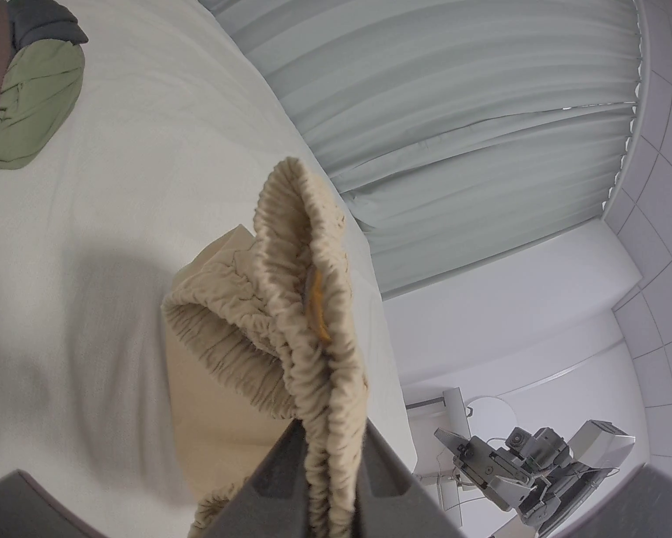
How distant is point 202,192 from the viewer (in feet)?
0.903

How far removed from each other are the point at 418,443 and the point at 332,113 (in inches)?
116.29

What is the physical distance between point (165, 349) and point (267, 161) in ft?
1.594

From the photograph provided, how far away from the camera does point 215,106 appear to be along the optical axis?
0.370m

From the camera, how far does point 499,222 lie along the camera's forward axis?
159.6 cm

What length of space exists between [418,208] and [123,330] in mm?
1583

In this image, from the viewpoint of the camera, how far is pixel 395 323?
217.0 cm

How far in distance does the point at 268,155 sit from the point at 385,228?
1170mm

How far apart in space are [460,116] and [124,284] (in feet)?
4.830

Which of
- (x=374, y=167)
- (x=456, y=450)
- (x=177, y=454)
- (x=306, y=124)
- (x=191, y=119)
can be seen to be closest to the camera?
(x=177, y=454)

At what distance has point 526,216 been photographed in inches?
61.08

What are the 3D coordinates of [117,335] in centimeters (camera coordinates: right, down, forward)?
(-17.0, 4.7, 12.7)

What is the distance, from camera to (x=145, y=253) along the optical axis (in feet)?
0.571

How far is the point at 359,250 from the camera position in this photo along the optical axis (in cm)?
122.1

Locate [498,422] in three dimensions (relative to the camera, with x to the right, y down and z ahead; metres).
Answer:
(1.798, 1.601, 1.817)

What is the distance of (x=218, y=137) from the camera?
0.351 metres

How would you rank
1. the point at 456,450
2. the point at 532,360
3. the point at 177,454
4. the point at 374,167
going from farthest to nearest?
the point at 532,360
the point at 374,167
the point at 456,450
the point at 177,454

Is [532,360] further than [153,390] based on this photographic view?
Yes

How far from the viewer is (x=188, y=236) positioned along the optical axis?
0.230m

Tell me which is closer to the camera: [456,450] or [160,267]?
[160,267]

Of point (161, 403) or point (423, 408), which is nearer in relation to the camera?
point (161, 403)

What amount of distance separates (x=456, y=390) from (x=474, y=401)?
0.429 meters

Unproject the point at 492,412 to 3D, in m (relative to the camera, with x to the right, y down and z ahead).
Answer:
(1.729, 1.503, 1.876)
